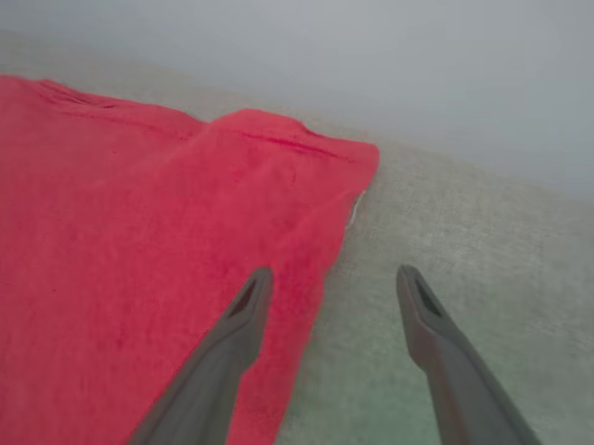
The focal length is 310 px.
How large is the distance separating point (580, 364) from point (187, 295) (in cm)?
21.1

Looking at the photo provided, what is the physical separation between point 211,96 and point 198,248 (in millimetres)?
139

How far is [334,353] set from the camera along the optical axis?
0.148 meters

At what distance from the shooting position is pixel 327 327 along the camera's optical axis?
0.154m

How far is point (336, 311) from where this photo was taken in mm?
157

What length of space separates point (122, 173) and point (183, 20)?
184mm

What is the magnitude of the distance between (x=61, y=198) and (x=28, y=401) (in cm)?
12.1

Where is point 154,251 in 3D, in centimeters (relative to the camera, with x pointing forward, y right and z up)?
(20.1, -8.9, -1.9)

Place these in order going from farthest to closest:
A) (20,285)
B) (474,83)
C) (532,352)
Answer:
(474,83) → (20,285) → (532,352)

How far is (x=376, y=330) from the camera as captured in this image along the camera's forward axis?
0.150 meters

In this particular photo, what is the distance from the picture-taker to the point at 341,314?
0.512ft

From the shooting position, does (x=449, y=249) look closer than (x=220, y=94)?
Yes

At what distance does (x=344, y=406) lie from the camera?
13.8cm

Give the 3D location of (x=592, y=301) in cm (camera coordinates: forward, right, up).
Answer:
(14.9, 16.0, -4.3)

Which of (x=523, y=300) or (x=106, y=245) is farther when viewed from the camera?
(x=106, y=245)

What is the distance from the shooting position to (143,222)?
8.26 inches

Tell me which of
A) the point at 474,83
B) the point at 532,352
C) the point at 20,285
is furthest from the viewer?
the point at 474,83

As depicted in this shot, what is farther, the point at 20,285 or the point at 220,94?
the point at 220,94

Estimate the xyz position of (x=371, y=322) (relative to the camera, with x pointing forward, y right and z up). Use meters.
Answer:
(0.153, 0.038, -0.051)

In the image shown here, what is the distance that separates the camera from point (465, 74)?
9.94 inches

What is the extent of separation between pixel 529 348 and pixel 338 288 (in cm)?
10.0

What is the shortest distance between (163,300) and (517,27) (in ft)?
0.990

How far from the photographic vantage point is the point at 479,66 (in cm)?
24.1
